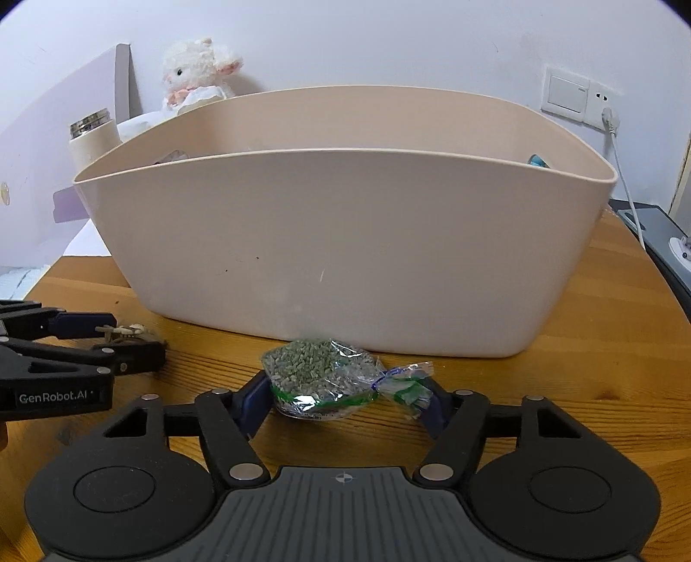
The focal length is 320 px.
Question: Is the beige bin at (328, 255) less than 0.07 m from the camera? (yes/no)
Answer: No.

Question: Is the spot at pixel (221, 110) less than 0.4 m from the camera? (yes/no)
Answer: Yes.

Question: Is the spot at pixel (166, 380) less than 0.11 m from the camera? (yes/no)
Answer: No.

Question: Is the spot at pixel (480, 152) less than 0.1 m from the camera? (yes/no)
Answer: No.

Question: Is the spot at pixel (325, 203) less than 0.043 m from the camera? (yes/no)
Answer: No.

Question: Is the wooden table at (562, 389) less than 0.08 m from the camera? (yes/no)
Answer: No.

